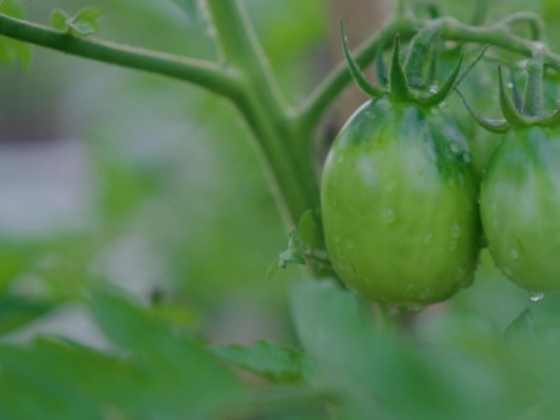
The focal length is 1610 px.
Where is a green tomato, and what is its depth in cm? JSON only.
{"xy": [400, 205], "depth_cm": 45.5}
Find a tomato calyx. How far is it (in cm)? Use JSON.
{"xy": [408, 71], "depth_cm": 48.2}
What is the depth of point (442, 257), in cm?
46.0
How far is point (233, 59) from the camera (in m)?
0.505
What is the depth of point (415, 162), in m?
0.459
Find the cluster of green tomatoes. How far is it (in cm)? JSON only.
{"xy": [503, 184], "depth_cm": 45.5}
